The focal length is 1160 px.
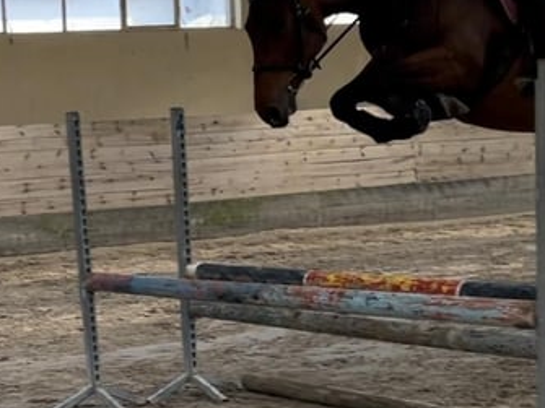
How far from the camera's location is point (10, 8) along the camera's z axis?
14.5m

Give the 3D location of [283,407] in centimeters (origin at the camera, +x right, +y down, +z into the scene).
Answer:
(5, 91, 520)

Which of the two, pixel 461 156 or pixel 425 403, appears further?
pixel 461 156

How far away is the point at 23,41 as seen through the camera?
1446 centimetres

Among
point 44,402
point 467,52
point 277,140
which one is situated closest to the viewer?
point 467,52

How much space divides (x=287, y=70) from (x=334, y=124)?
34.3ft

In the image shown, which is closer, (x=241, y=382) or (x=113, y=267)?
(x=241, y=382)

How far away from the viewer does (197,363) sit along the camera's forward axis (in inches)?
251

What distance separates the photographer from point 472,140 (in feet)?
52.9

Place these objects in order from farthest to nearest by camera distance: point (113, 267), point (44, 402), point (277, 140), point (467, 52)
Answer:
1. point (277, 140)
2. point (113, 267)
3. point (44, 402)
4. point (467, 52)

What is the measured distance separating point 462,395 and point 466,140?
1091 centimetres

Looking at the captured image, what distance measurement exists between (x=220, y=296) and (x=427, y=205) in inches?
433

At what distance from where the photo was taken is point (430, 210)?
607 inches

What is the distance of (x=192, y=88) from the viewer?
51.6ft

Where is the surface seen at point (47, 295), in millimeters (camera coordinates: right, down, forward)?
(-1853, 749, 9480)

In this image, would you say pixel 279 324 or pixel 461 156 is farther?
pixel 461 156

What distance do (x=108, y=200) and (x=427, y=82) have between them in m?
9.10

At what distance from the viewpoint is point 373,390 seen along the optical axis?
552cm

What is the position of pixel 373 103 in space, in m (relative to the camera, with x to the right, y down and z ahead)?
(0.39, -0.39, 4.70)

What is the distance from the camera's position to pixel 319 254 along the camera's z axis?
11.6 m

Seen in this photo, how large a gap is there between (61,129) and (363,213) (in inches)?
162

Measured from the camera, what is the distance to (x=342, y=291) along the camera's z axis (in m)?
4.16

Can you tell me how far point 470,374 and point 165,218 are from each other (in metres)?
8.14
